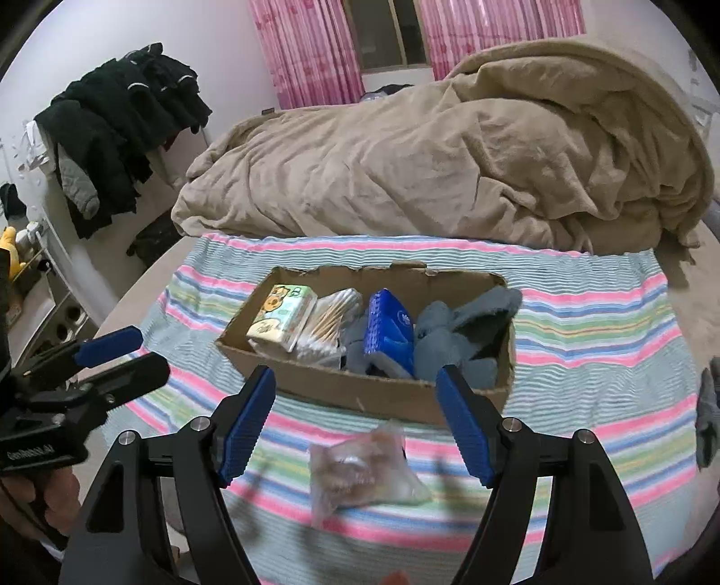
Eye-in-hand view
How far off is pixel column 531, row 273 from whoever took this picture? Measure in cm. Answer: approx. 29.4 centimeters
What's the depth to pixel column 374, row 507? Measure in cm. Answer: approx. 16.6 centimeters
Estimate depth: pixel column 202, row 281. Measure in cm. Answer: approx. 43.3 centimeters
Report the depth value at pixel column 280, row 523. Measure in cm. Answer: approx. 15.9 centimeters
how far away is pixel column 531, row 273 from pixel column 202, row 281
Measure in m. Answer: approx. 0.505 meters
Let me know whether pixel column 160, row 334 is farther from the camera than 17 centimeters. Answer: yep
